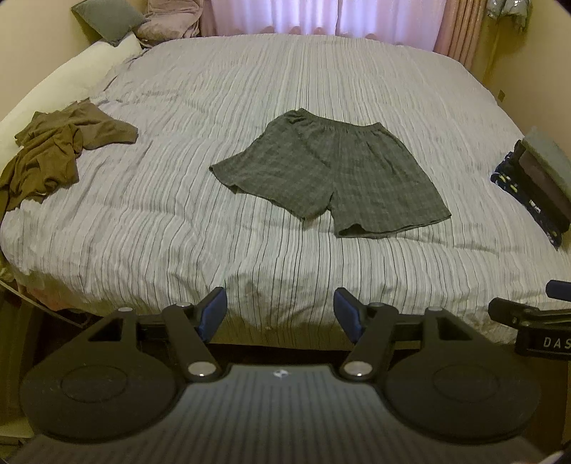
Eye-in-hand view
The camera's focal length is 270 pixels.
[request] I need to know which is nearer the camera, pixel (343, 257) or pixel (258, 177).
[reply] pixel (343, 257)
[request] How far is pixel (350, 239) from me, looking through this camera?
[reply] 48.6 centimetres
[request] I need to know: is pixel (348, 72) nearer the camera than pixel (190, 182) is?
[reply] no
